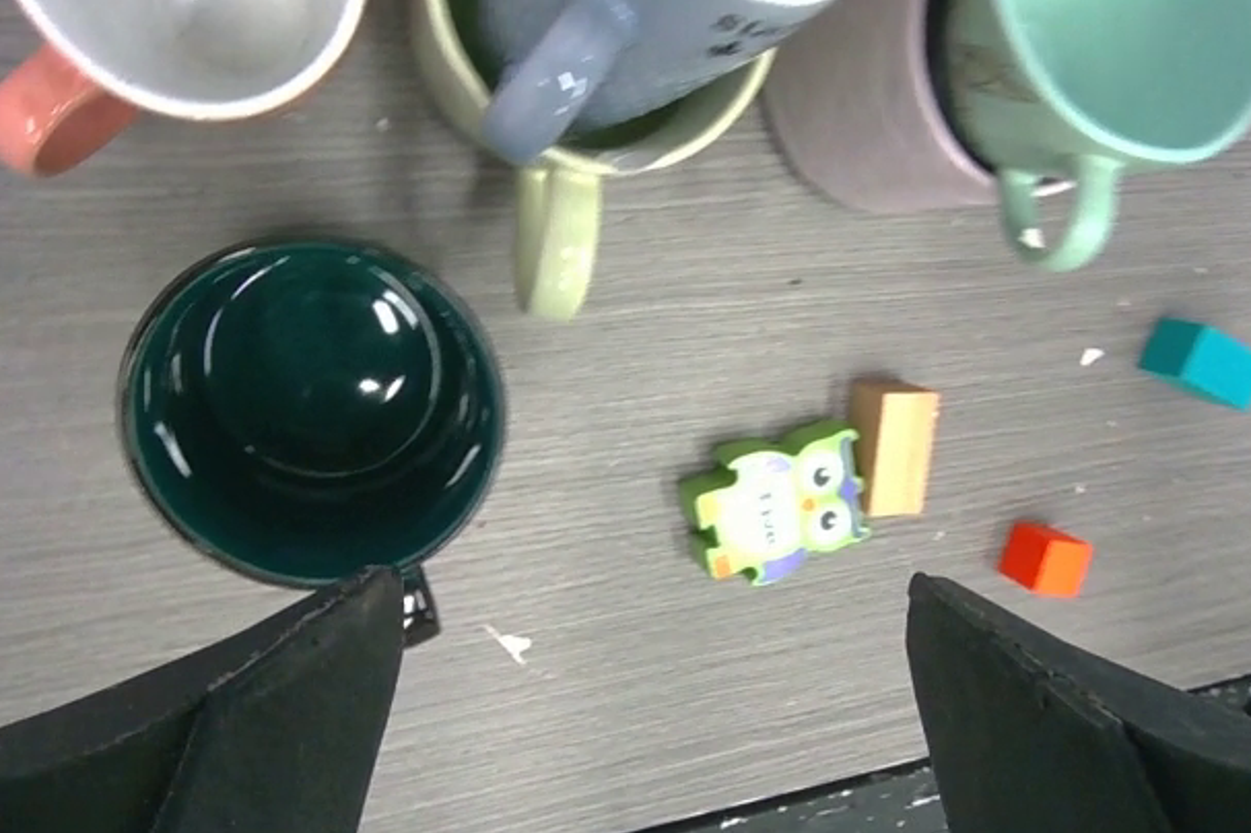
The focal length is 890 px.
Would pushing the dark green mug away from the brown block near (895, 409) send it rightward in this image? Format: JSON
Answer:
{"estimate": "no"}
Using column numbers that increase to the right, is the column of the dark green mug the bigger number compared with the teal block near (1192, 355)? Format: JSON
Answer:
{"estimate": "no"}
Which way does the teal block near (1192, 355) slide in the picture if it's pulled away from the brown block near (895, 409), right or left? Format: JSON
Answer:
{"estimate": "right"}
